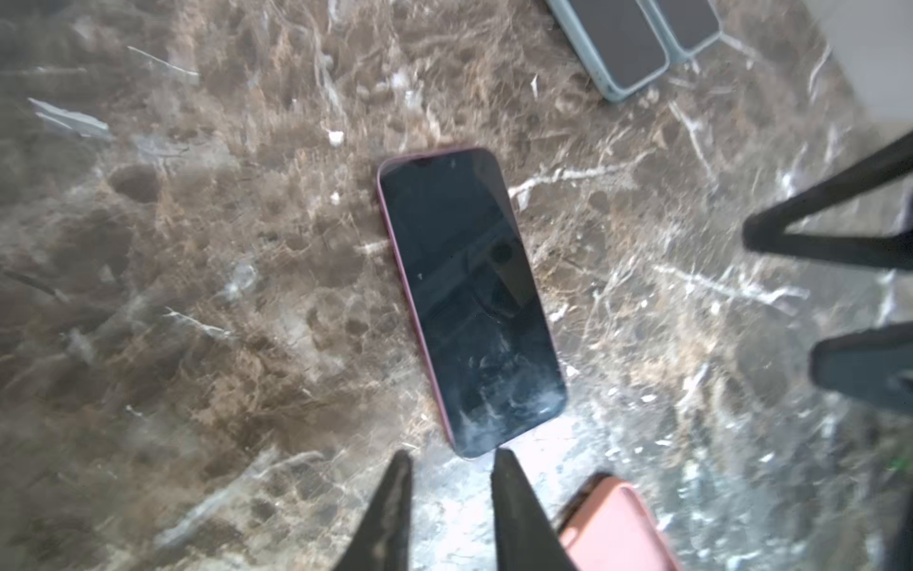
Query: Figure out the length of the phone located at (445, 201).
1: 149 mm 2: 91 mm
Result: 1
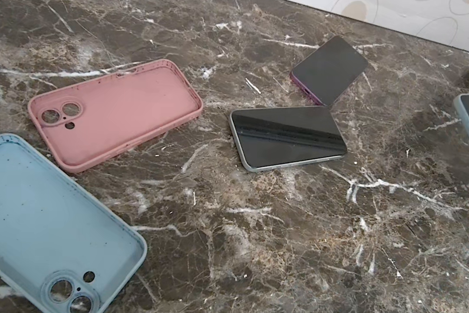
Query: Figure out the length of the pink case located at (131, 105).
1: 55 mm 2: 92 mm 3: 152 mm
Result: 3
